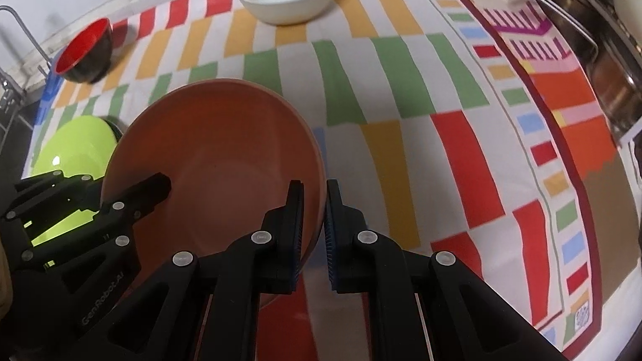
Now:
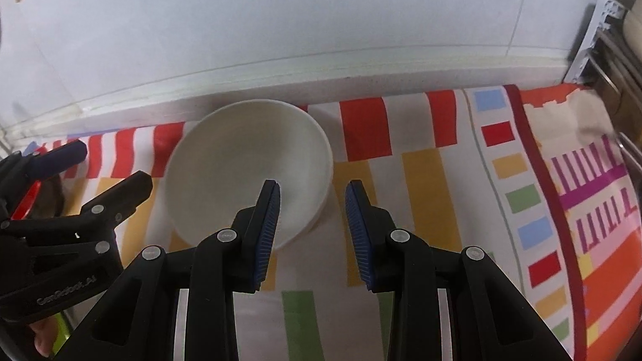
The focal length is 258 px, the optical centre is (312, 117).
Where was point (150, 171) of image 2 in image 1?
[202, 17]
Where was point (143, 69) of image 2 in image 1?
out of view
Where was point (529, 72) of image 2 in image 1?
out of view
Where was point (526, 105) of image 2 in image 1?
out of view
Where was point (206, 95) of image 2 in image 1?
out of view
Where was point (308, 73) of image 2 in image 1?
out of view
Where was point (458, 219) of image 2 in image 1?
[416, 19]
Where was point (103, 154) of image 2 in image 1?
[154, 20]
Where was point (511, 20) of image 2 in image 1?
out of view
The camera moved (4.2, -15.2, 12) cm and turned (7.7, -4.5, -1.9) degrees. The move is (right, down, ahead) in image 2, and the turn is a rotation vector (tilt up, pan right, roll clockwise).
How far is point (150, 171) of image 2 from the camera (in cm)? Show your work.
In image 1: (202, 17)
Lens distortion: too large to triangulate
Depth ≈ 21.7 cm
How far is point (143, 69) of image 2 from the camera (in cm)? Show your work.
In image 1: out of view, so can't triangulate
Depth ≈ 21.6 cm
